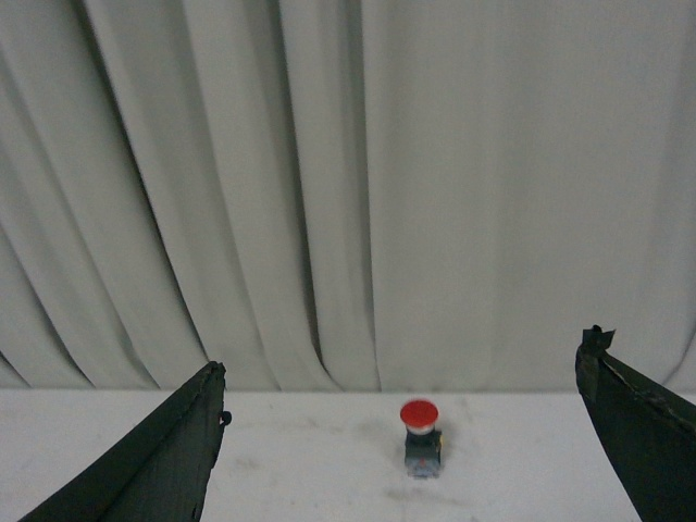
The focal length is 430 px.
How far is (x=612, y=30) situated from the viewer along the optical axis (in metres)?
0.335

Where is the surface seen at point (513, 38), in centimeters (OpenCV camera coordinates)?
(13.4, -18.4, 34.7)

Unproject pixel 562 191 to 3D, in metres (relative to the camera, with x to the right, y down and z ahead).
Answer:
(0.197, -0.069, 0.397)

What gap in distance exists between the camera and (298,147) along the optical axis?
41.8cm

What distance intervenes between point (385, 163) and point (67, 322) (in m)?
0.505

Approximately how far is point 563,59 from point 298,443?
478 mm

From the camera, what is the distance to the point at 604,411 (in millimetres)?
90

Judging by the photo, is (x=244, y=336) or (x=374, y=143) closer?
(x=374, y=143)

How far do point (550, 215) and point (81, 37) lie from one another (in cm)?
48.3

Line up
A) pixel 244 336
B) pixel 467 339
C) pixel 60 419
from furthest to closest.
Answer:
pixel 60 419 > pixel 244 336 > pixel 467 339

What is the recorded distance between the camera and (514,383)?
52.7cm

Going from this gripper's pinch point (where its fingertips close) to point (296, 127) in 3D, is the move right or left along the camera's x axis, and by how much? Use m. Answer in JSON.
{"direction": "left", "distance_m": 0.057}

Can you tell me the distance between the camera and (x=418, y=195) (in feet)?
1.372

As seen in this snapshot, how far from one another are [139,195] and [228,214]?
11.9 centimetres

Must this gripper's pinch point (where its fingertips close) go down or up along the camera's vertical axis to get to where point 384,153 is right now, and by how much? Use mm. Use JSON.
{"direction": "up", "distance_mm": 127}

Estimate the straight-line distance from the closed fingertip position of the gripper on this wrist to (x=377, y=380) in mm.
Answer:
479

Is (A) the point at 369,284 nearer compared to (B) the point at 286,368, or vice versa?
(A) the point at 369,284

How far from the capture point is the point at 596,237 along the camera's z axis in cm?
41.1

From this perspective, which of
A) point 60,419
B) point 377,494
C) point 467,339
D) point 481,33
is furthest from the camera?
point 60,419

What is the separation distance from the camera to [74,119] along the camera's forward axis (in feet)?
1.448

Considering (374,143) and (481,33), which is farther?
(374,143)

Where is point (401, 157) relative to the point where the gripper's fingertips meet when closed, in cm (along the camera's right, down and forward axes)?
(4.1, -12.4, 30.1)

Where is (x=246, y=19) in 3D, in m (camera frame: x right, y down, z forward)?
(-0.089, -0.216, 0.374)

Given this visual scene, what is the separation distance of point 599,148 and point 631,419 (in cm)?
36.1

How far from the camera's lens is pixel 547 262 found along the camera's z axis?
433mm

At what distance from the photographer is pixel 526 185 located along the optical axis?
0.399 meters

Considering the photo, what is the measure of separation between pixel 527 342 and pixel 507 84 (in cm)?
27.8
